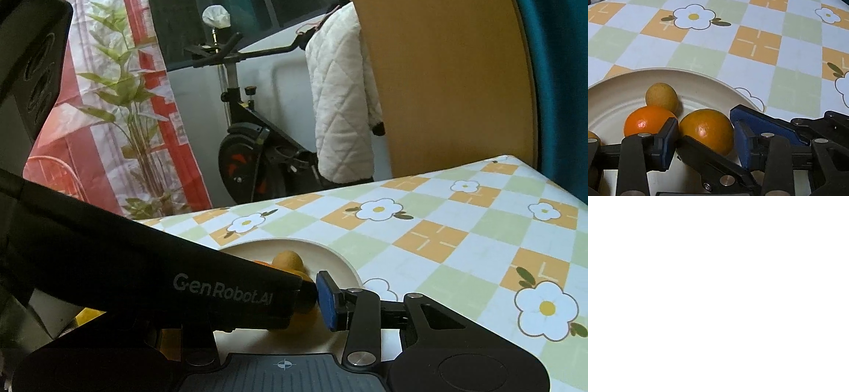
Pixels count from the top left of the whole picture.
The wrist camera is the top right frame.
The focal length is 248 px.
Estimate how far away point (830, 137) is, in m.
0.13
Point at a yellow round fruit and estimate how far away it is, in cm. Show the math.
Position in the image: (661, 97)
Opposite edges: (646, 91), (678, 101)
Apparent size = √((678 − 646)² + (101 − 91)²) = 34 px
Real size ≈ 2.7 cm
Distance = focal length × real size / apparent size = 248 × 2.7 / 34 = 19.7 cm
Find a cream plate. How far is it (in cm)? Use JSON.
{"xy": [678, 75], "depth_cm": 21.6}
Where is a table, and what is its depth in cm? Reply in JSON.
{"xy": [777, 41], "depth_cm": 28.9}
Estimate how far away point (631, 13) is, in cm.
32.0
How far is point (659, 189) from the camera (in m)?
0.17
